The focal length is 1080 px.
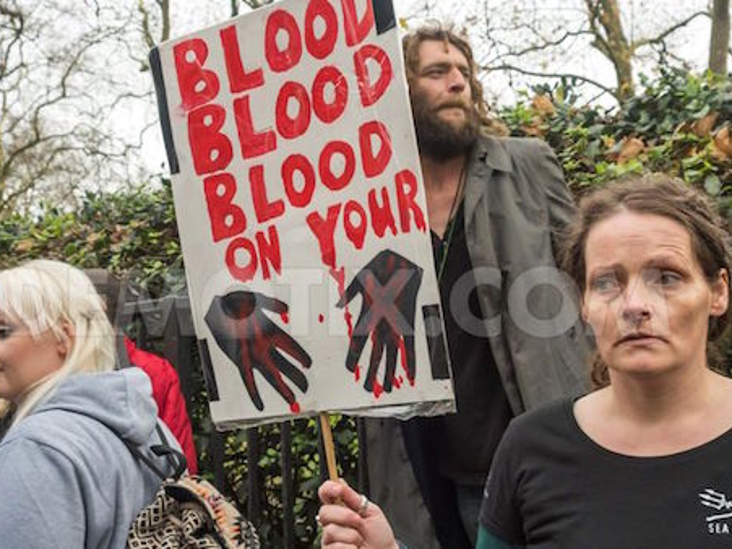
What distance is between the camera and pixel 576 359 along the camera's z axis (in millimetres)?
2850

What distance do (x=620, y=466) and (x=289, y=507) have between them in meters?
2.32

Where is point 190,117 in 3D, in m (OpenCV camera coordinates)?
(-0.48, -0.43, 2.92)

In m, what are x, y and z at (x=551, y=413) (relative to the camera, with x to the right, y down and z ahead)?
(0.32, 0.24, 1.85)

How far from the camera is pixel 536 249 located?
9.59 feet

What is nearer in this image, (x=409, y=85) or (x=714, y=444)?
(x=714, y=444)

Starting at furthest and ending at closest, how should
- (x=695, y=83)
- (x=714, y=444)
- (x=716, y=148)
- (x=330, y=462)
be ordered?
(x=695, y=83) > (x=716, y=148) > (x=330, y=462) > (x=714, y=444)

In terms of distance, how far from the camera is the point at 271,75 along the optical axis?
2.84m

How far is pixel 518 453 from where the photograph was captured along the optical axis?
1822mm

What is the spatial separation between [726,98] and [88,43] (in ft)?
58.3

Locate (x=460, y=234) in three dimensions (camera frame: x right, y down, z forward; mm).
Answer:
(264, -112, 3028)

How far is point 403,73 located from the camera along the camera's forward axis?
2640 mm

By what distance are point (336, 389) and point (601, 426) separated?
0.97 m

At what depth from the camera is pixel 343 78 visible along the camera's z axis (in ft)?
8.95

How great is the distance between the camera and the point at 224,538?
241 cm

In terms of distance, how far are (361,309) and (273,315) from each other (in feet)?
0.78

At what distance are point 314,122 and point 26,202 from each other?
23.8 m

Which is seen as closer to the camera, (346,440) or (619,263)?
(619,263)

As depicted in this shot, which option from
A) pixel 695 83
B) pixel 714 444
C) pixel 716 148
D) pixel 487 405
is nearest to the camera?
pixel 714 444

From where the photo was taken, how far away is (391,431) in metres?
3.07

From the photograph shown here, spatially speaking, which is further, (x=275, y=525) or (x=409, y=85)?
(x=275, y=525)

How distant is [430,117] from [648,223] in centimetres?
138

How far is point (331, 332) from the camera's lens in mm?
2653
